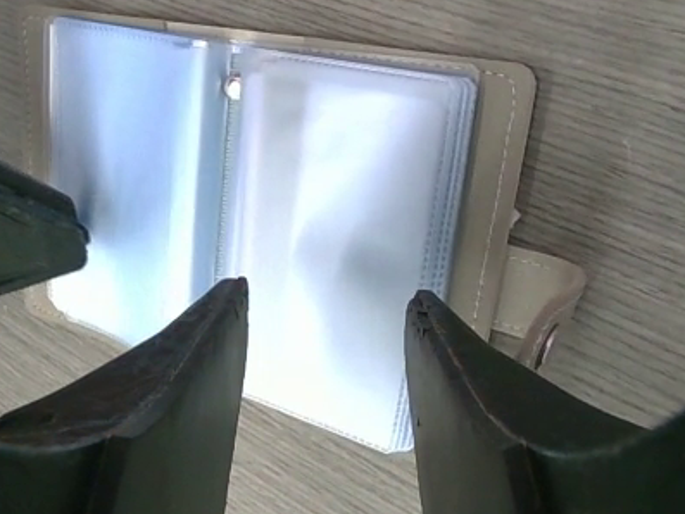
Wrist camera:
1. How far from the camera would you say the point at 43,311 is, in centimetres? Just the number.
23.9
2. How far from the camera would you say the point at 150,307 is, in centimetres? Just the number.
20.2
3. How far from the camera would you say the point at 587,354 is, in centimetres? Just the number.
15.6
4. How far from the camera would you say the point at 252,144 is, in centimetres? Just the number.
17.3
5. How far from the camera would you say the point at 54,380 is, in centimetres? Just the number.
24.7
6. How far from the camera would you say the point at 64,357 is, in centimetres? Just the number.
24.1
